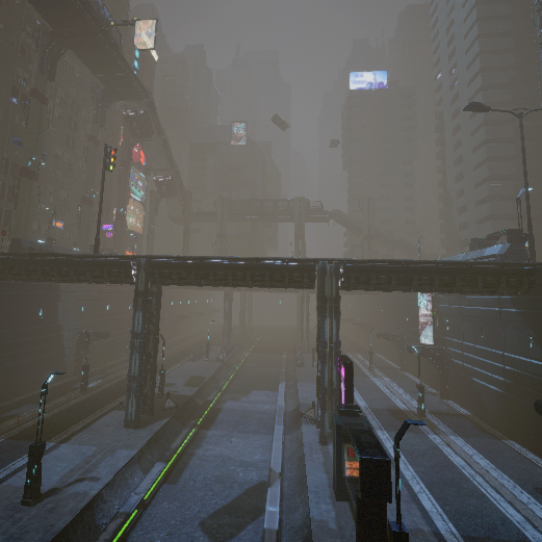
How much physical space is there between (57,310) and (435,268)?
3483cm

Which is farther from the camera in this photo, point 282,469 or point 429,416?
point 429,416

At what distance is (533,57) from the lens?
53058mm

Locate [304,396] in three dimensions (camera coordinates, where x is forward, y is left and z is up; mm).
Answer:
(33251, -3016, -11948)

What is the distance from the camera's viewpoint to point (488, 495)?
1830 centimetres

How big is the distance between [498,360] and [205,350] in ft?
126

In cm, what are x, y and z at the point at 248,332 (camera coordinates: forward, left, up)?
(8069, 586, -1438)

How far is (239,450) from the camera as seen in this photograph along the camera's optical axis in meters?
23.8

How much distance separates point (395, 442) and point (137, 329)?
18.7 m

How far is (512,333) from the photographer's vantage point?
2539cm

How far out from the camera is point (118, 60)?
39.4 m

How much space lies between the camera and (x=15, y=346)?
28109 millimetres

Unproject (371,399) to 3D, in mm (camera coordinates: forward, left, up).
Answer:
(33404, -9412, -12117)

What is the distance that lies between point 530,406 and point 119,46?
54.0 meters

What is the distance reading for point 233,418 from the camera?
29.6 metres

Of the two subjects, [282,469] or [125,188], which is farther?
[125,188]

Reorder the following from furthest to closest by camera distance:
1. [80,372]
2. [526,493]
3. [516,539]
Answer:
[80,372] → [526,493] → [516,539]

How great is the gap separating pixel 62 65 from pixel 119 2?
80.0 ft

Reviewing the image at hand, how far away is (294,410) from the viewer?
31156 millimetres

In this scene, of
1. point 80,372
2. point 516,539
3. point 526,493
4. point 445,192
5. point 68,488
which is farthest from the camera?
point 445,192

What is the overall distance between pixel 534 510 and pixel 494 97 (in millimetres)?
57182

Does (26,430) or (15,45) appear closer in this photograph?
(26,430)

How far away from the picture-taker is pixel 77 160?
50.3 m
